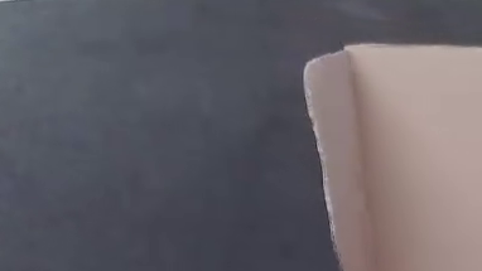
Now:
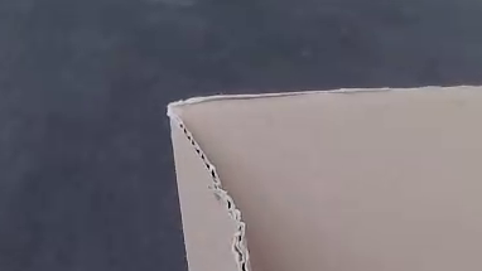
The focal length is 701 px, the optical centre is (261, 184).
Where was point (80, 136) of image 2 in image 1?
[297, 106]
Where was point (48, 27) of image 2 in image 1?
[271, 30]
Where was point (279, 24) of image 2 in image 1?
[455, 36]
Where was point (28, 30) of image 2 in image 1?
[255, 32]
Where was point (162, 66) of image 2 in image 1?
hidden
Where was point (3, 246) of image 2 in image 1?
[237, 172]
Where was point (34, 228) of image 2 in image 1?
[261, 162]
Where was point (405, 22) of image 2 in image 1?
out of view
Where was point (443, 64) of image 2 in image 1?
out of view
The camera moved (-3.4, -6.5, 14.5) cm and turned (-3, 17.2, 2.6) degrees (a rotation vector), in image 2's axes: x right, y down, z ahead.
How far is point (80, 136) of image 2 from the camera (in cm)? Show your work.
Same point in image 1: (297, 106)
Lens distortion: too large to triangulate
Depth ~ 43.5 cm
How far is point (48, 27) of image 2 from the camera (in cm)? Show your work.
Same point in image 1: (271, 30)
Lens distortion: too large to triangulate
Depth ~ 53.3 cm
